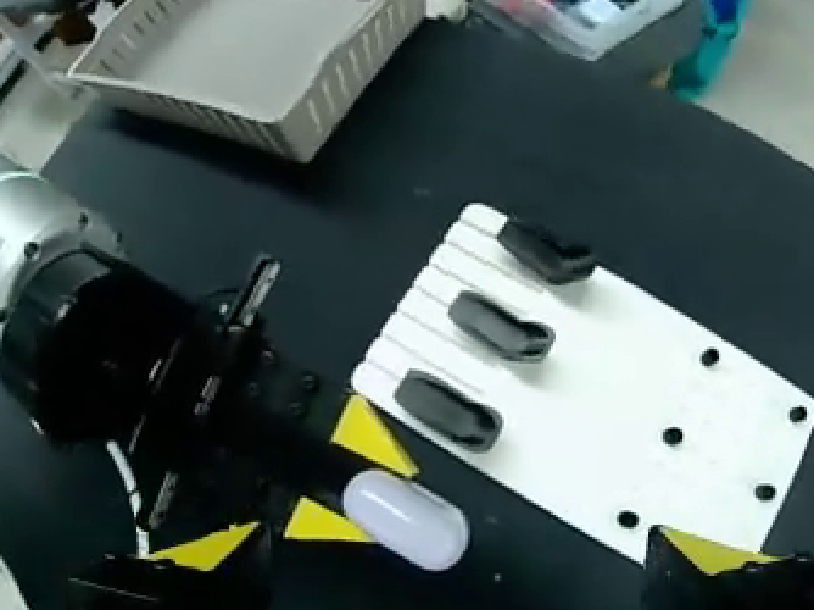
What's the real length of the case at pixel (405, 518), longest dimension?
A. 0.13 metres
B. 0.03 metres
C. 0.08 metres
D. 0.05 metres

D

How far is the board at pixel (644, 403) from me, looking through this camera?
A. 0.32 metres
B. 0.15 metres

A

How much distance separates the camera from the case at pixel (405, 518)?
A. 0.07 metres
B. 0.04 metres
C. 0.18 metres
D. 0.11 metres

C

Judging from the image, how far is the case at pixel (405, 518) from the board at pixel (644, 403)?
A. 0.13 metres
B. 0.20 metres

B

